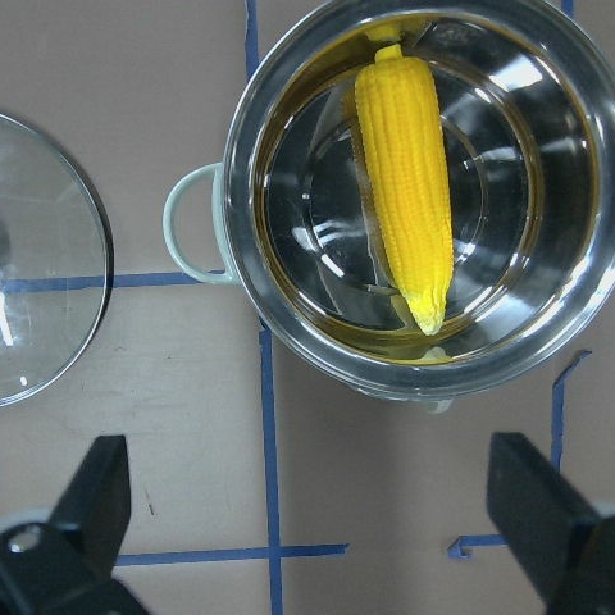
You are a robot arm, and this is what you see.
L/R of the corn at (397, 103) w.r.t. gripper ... right
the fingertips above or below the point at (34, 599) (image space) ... above
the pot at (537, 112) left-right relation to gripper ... right
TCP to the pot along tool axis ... 0.25 m
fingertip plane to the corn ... 0.24 m
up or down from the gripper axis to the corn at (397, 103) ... up
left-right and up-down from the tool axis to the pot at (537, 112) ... right by 0.15 m / up by 0.11 m
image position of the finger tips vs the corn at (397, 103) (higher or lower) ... lower
